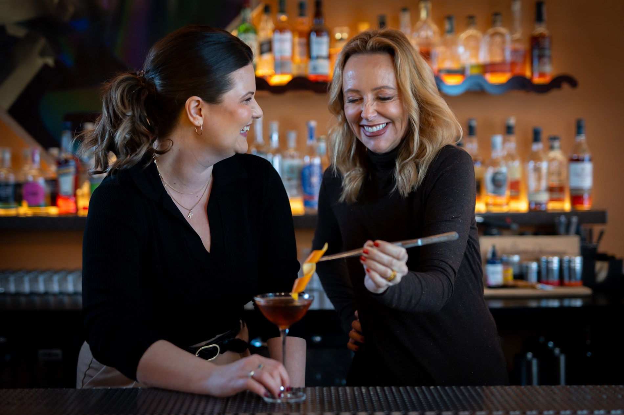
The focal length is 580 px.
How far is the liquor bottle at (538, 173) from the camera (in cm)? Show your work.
Opposite edges: (535, 126), (538, 211)
Actual span ≈ 40.2 cm
Span in the image = √((538 − 535)² + (211 − 126)²) = 85 px
Distance from the camera = focal length × actual span / span in the image = 580 × 40.2 / 85 = 274.3 cm
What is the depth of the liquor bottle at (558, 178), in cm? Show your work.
Opposite edges: (558, 135), (557, 211)
Actual span ≈ 36.0 cm
Span in the image = √((558 − 557)² + (211 − 135)²) = 76 px
Distance from the camera = focal length × actual span / span in the image = 580 × 36.0 / 76 = 274.7 cm
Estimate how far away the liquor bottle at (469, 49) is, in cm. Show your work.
Opposite edges: (469, 15), (471, 74)
Actual span ≈ 28.0 cm
Span in the image = √((471 − 469)² + (74 − 15)²) = 59 px
Distance from the camera = focal length × actual span / span in the image = 580 × 28.0 / 59 = 275.3 cm
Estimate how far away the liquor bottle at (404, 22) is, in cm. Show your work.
Opposite edges: (405, 7), (405, 35)
Actual span ≈ 13.3 cm
Span in the image = 35 − 7 = 28 px
Distance from the camera = focal length × actual span / span in the image = 580 × 13.3 / 28 = 275.5 cm
